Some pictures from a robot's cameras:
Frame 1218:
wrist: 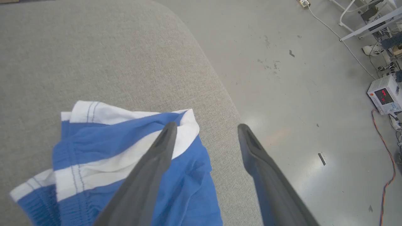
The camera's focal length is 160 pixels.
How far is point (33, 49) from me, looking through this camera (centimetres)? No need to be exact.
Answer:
17 centimeters
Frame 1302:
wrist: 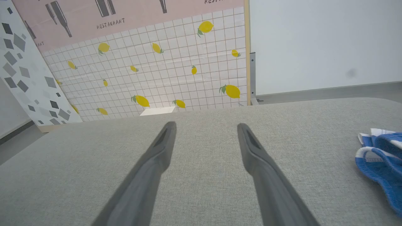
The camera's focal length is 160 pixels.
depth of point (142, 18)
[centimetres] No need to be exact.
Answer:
76 centimeters
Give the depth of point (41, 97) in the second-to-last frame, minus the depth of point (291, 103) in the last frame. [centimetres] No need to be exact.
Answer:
-24 centimeters
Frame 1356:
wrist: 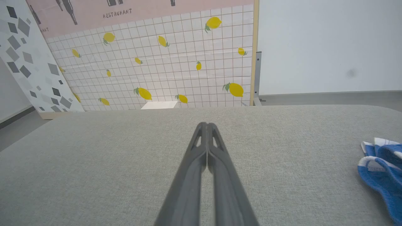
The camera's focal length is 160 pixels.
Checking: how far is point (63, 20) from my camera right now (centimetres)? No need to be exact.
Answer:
83 centimeters
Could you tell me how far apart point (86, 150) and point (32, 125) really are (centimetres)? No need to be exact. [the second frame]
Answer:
193 centimeters
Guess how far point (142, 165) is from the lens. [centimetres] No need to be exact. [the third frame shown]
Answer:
27 centimeters
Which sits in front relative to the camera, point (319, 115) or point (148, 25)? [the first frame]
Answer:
Point (148, 25)
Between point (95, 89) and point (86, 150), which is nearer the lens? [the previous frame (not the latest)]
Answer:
Point (86, 150)
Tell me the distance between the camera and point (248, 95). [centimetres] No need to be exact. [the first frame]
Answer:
78 centimeters
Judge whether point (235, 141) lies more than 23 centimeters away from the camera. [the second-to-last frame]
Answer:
Yes
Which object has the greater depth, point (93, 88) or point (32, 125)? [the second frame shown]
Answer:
Point (32, 125)
